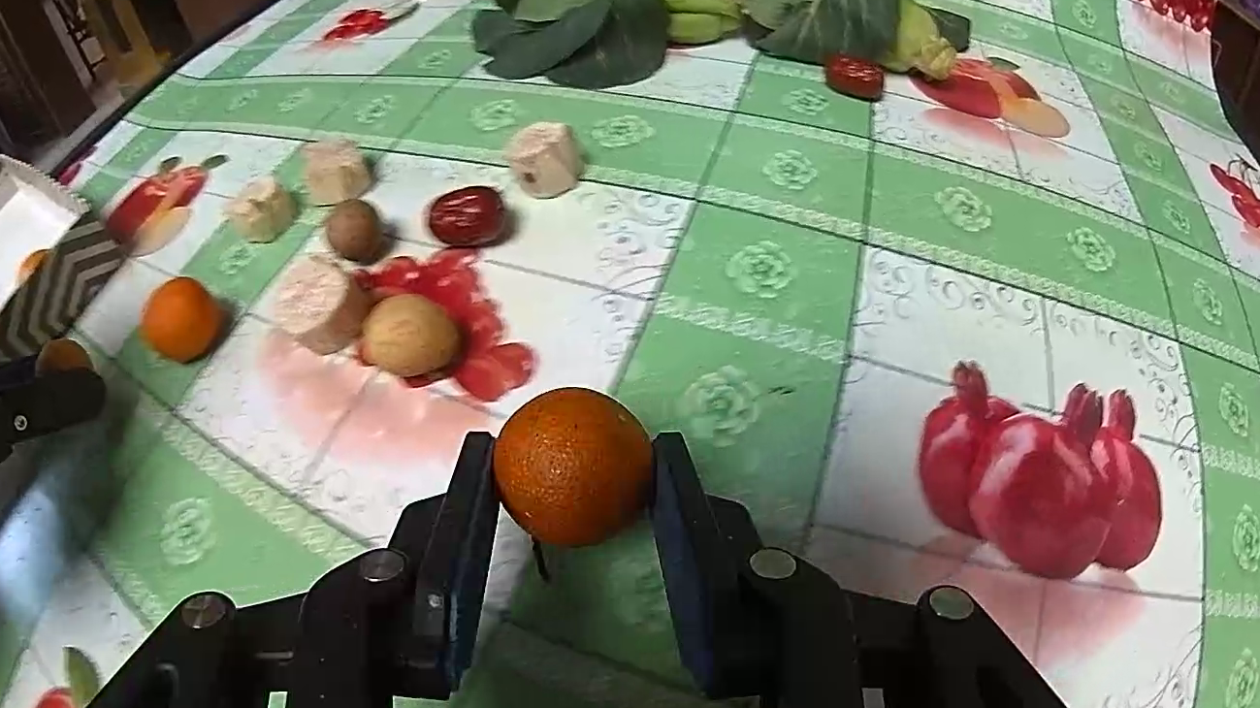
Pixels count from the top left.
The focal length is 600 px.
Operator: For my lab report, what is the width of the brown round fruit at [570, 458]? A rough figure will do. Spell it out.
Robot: three centimetres
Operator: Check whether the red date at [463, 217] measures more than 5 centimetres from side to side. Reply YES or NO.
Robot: NO
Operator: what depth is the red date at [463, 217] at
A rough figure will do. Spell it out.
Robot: nineteen centimetres
